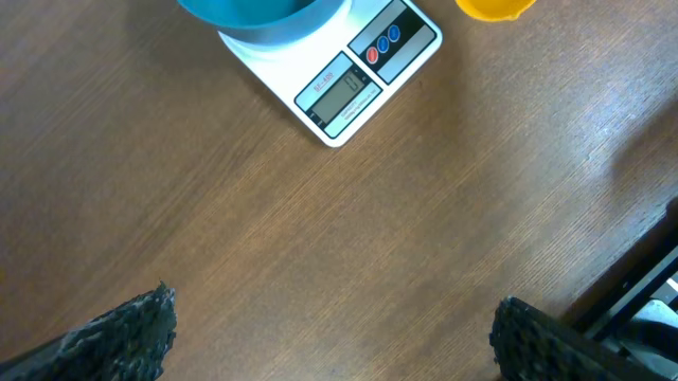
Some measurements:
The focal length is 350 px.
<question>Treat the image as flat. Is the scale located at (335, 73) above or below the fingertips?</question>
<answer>Above.</answer>
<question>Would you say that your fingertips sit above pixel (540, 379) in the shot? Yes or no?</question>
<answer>Yes.</answer>
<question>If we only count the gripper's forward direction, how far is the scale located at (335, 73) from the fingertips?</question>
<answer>27.4 centimeters.</answer>
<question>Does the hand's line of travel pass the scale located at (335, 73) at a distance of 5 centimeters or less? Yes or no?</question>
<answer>Yes.</answer>
